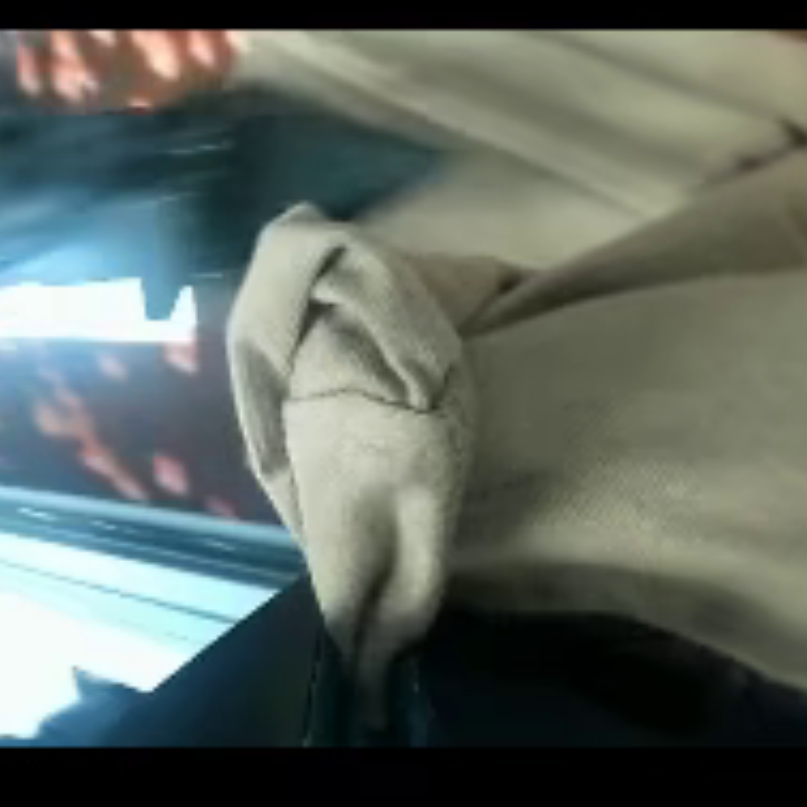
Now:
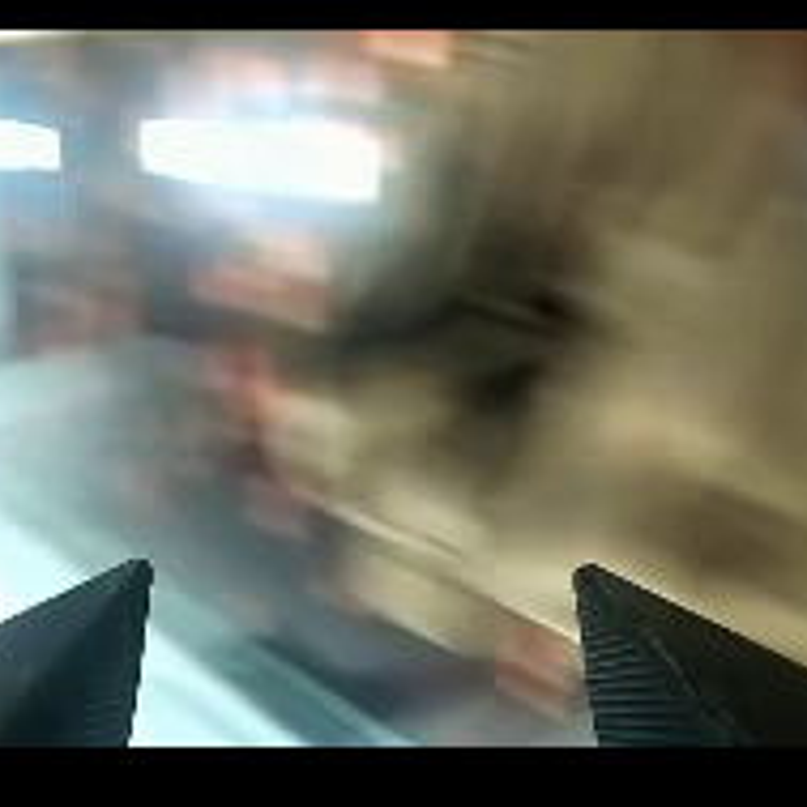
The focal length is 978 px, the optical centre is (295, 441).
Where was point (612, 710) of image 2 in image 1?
on the gripper
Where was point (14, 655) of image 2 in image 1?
on the gripper
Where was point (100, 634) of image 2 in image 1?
on the gripper
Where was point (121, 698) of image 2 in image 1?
on the gripper
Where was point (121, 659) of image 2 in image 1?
on the gripper
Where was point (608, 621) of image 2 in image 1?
on the gripper
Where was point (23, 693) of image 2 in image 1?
on the gripper
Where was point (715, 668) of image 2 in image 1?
on the gripper
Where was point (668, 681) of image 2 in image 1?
on the gripper
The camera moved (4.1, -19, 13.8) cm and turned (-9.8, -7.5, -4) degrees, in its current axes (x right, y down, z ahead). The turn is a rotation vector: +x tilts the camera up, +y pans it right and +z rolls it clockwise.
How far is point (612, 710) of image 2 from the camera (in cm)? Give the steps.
Same point in image 1: it moves with the camera, so can't triangulate
Depth by eye ≈ 15.6 cm
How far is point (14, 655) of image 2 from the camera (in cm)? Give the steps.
Same point in image 1: it moves with the camera, so can't triangulate
Depth by eye ≈ 12.5 cm
